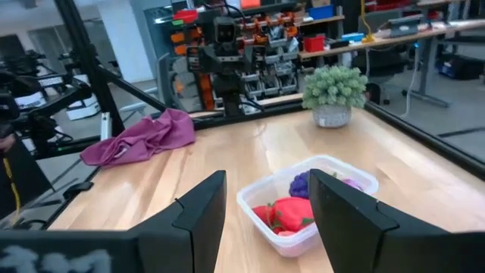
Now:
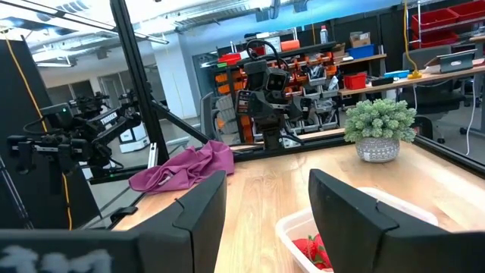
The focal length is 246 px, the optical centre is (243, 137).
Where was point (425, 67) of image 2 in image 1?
[377, 31]
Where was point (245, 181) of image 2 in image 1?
[206, 150]
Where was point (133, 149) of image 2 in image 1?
[84, 116]
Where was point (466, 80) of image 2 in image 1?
[411, 45]
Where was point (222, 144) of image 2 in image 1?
[181, 112]
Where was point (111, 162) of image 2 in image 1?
[57, 135]
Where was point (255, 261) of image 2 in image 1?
hidden
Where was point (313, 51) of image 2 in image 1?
[273, 11]
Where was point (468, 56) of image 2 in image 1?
[415, 22]
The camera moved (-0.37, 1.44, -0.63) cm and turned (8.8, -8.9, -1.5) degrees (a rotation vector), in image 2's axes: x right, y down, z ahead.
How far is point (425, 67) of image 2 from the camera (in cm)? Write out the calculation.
Same point in image 1: (377, 31)
Lens distortion: small
With the camera's turn undone = (377, 31) rotated by (-8.8, 8.9, 1.5) degrees = (425, 69)
Shift in y = 69 - 67 = 2 px, too small to triangulate
Depth ≈ 242.6 cm
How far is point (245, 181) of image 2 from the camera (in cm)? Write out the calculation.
Same point in image 1: (206, 150)
Lens distortion: small
With the camera's turn undone = (206, 150) rotated by (-8.8, 8.9, 1.5) degrees = (243, 188)
Shift in y = 188 - 181 = 7 px, too small to triangulate
Depth ≈ 62.4 cm
